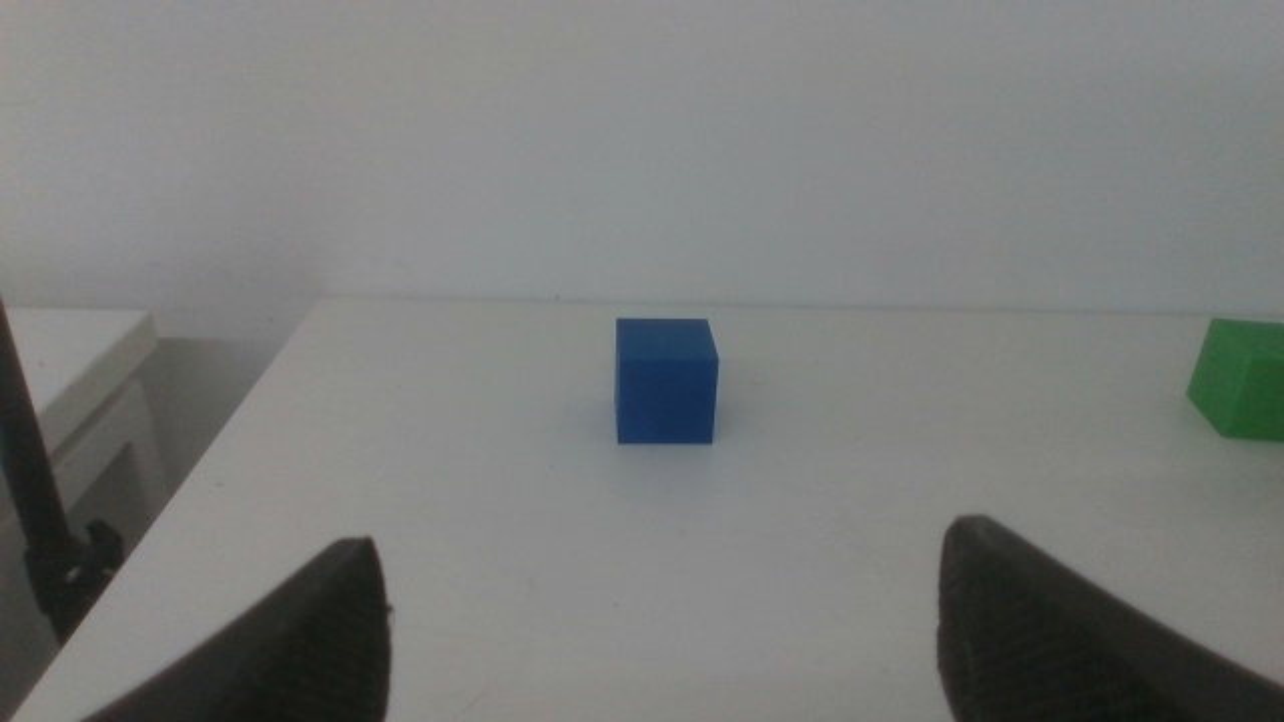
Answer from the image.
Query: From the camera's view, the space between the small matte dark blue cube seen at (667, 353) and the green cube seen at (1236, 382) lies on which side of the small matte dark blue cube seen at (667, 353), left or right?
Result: right
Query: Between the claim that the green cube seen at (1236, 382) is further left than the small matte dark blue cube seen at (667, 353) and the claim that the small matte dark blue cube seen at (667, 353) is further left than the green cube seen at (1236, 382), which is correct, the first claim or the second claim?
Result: the second claim
